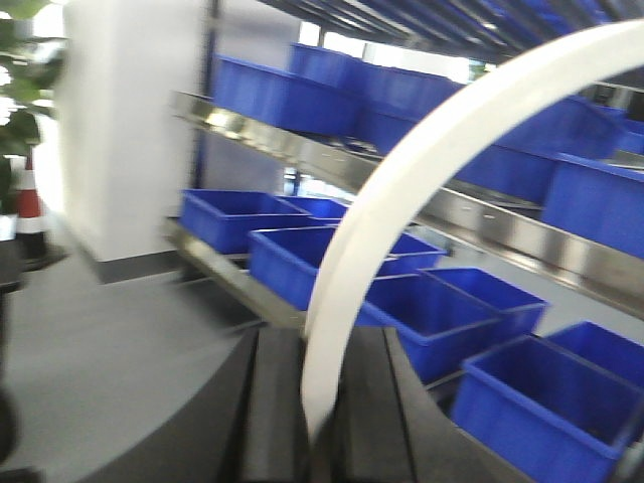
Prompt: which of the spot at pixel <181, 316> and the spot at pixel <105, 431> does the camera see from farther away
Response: spot at pixel <181, 316>

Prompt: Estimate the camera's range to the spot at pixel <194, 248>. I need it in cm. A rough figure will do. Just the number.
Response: 245

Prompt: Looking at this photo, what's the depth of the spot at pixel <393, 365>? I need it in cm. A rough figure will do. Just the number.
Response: 10

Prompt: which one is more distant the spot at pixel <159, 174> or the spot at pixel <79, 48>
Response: spot at pixel <159, 174>

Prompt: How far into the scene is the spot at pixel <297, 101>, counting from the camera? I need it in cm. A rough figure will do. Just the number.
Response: 160

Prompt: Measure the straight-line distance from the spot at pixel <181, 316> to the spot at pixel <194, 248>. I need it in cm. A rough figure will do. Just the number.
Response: 33

